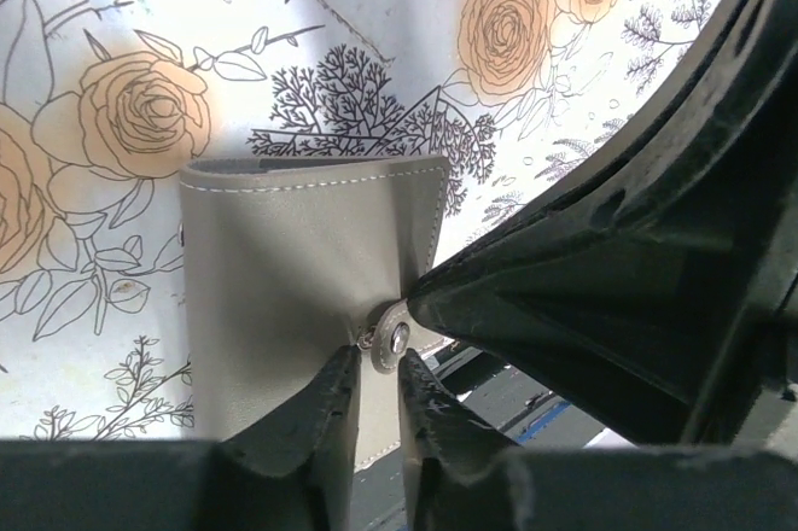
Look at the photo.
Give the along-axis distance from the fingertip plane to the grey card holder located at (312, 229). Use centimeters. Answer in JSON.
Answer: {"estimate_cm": 0.9}
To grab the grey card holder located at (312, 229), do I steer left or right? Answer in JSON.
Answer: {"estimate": "left"}
